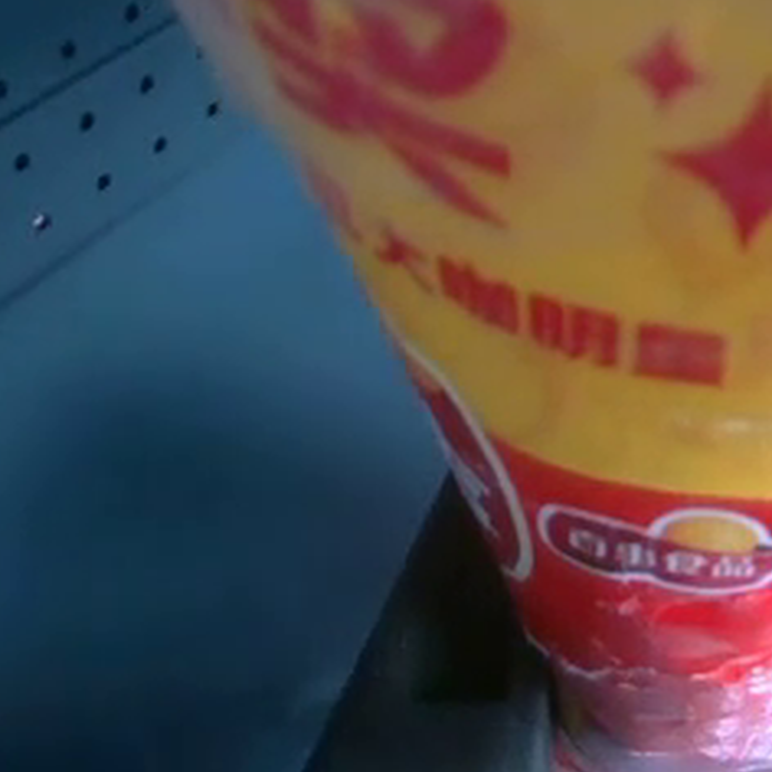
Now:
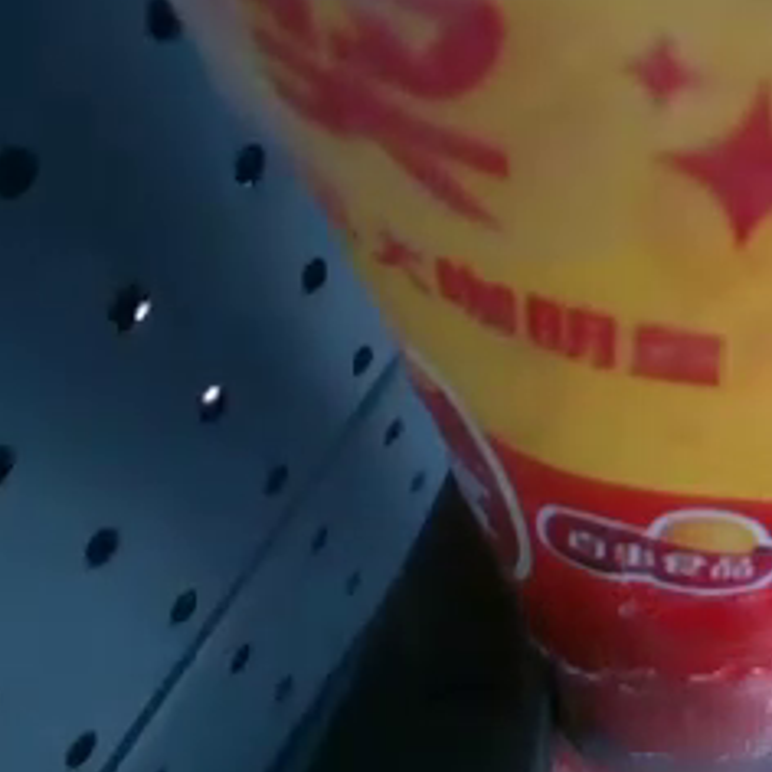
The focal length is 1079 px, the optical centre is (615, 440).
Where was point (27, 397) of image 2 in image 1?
out of view
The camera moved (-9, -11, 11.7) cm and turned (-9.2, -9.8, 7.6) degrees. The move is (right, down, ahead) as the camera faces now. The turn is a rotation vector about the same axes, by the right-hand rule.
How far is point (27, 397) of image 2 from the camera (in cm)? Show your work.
In image 1: out of view, so can't triangulate
Estimated depth ~ 12.9 cm
